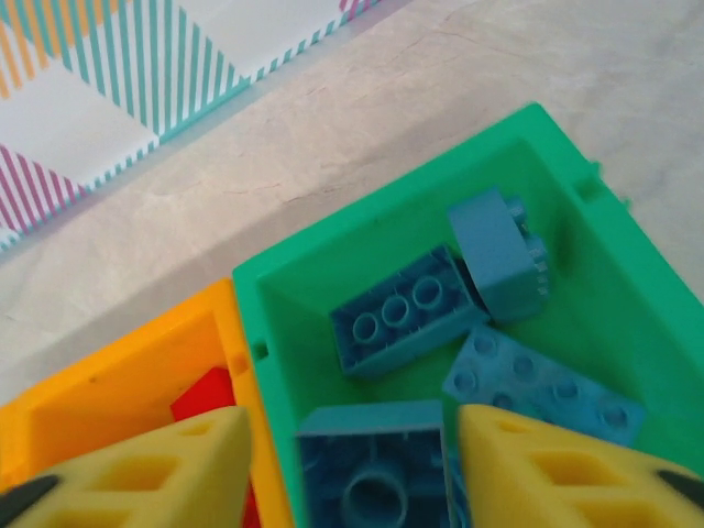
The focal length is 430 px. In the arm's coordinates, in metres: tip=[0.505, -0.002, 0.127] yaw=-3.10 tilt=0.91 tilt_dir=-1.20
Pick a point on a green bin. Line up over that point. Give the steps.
Green bin: at (407, 209)
Spot straight below the gripper: (368, 429)
Error right in the picture ≈ 0.006 m
Error up in the picture ≈ 0.070 m
Picture right, in the arm's axes = (cos(yaw), sin(yaw)) = (cos(-3.10), sin(-3.10)) = (-0.999, -0.042)
Picture up, in the arm's axes = (-sin(yaw), cos(yaw)) = (0.042, -0.999)
Move = error right · picture right + error up · picture up = 0.006 · (-0.999, -0.042) + 0.070 · (0.042, -0.999) = (-0.003, -0.070) m
Goal = tip + move = (0.505, -0.002) + (-0.003, -0.070) = (0.502, -0.072) m
Length of the move = √((-0.003)² + (-0.070)²) = 0.070 m
Lined up already (within 0.02 m)? 0.070 ≥ 0.02, so no
